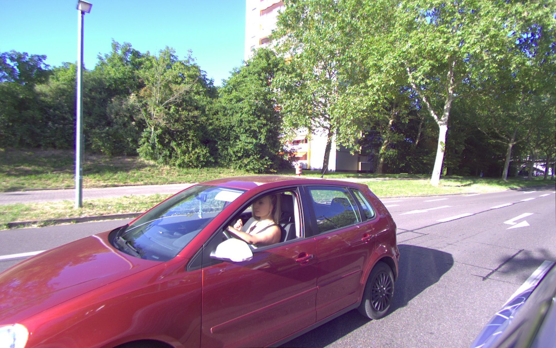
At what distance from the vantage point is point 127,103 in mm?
20008

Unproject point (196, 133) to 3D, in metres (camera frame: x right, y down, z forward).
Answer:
(-5.77, -2.62, 21.19)

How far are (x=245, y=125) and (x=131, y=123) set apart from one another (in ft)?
25.9

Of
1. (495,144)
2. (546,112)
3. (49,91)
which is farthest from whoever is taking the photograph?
(495,144)

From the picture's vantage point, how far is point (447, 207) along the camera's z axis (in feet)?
40.2

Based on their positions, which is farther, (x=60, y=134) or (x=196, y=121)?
(x=196, y=121)

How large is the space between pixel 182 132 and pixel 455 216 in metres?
17.1

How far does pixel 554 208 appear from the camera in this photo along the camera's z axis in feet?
39.8

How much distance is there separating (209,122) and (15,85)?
11.3 meters

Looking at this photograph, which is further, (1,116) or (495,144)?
(495,144)

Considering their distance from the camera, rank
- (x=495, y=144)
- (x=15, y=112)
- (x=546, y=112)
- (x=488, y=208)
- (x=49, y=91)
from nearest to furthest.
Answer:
(x=488, y=208)
(x=15, y=112)
(x=49, y=91)
(x=546, y=112)
(x=495, y=144)

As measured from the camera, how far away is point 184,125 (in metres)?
20.8

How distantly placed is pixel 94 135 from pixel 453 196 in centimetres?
2269

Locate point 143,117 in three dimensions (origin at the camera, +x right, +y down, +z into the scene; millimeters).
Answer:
(-8762, -3418, 19212)

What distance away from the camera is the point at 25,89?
16454 millimetres

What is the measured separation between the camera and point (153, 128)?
63.4 ft

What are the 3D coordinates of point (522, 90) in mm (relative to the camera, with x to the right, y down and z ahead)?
(20014, -6248, 23146)

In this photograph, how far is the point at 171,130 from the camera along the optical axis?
20.2 metres

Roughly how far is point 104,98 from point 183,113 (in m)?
6.22

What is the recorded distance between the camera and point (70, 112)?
18633 mm

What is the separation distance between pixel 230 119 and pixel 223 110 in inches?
50.4

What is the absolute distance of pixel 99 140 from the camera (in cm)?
1828

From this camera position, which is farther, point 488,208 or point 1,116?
point 1,116
